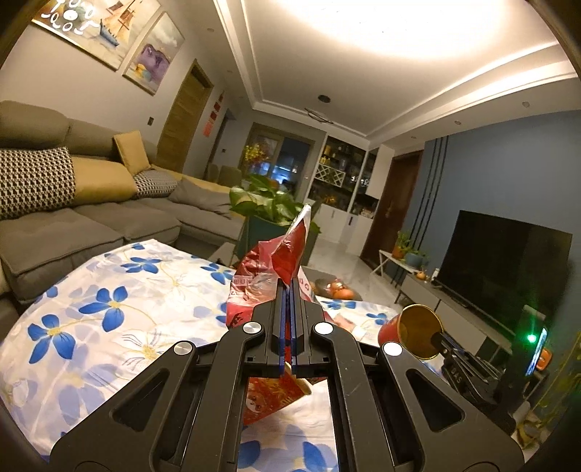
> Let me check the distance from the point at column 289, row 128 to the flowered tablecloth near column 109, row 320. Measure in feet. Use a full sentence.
The distance from the point at column 289, row 128 to the flowered tablecloth near column 109, row 320 is 16.4 ft.
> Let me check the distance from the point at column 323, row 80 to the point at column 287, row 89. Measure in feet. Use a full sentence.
The distance from the point at column 323, row 80 to the point at column 287, row 89 is 2.9 ft.
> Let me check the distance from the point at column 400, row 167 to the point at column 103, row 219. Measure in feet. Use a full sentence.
The distance from the point at column 400, row 167 to the point at column 103, row 219 is 14.1 ft.
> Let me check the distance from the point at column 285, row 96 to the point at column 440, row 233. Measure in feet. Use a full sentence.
The distance from the point at column 285, row 96 to the point at column 440, row 233 is 11.5 ft.
